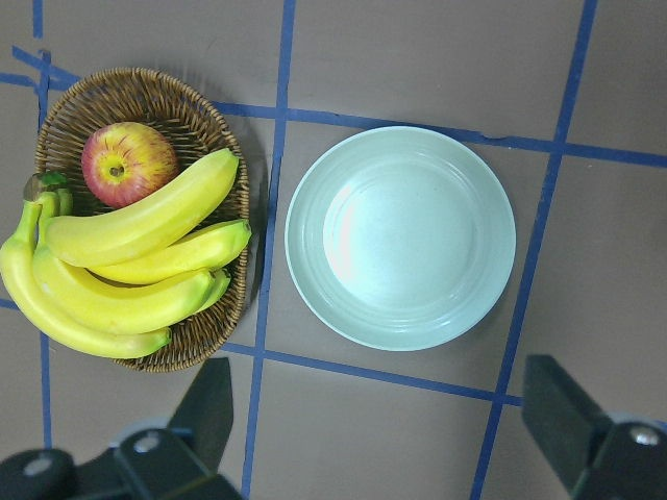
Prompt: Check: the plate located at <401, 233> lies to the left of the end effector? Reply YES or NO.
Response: NO

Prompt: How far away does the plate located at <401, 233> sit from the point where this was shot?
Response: 17.1 inches

